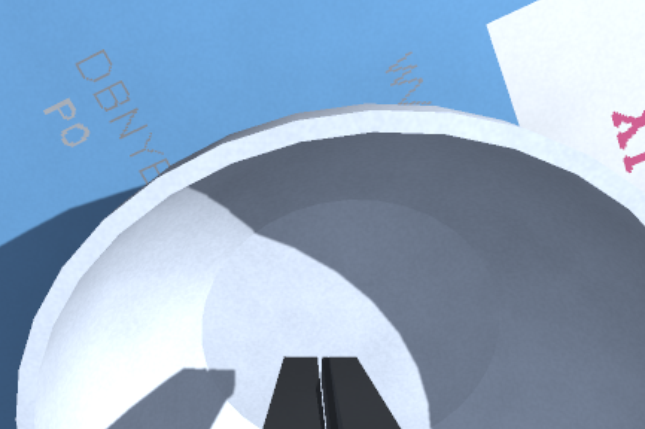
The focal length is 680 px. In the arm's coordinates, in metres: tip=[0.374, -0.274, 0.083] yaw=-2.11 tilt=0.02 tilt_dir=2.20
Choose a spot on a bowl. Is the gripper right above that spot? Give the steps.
Bowl: at (380, 273)
Going straight down, the gripper lands at: (313, 308)
Gap right in the picture ≈ 0.014 m
Gap up in the picture ≈ 0.008 m
Picture right, in the arm's axes = (cos(yaw), sin(yaw)) = (cos(-2.11), sin(-2.11)) = (-0.513, -0.858)
Picture up, in the arm's axes = (-sin(yaw), cos(yaw)) = (0.858, -0.513)
Move = gap right × picture right + gap up × picture up = 0.014 × (-0.513, -0.858) + 0.008 × (0.858, -0.513) = (0.000, -0.016) m
New position = tip + move = (0.374, -0.274) + (0.000, -0.016) = (0.374, -0.290) m
Length of the move = √(0.000² + (-0.016)²) = 0.016 m
Lined up (within 0.02 m)? 0.016 < 0.02, so yes
